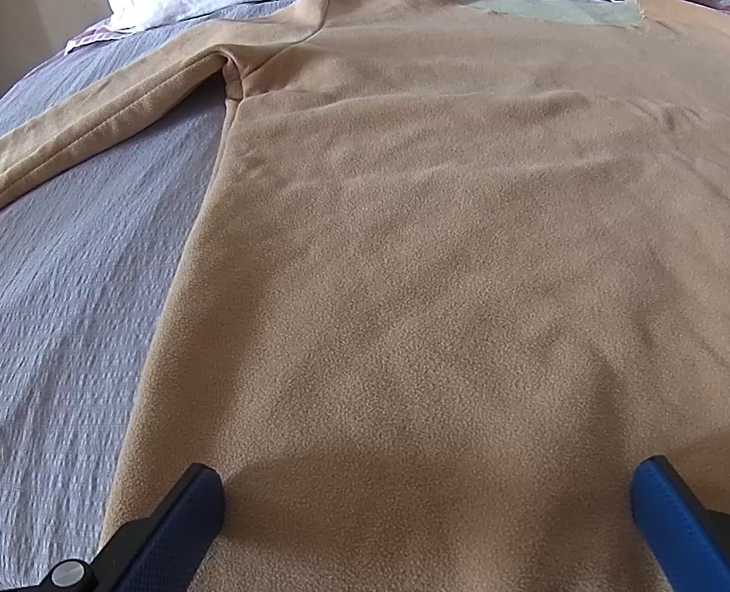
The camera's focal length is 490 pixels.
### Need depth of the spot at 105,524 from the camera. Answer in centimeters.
~10.5 cm.

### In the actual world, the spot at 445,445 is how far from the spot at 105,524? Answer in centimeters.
~9.1 cm.

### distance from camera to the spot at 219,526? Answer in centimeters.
~10.4 cm.

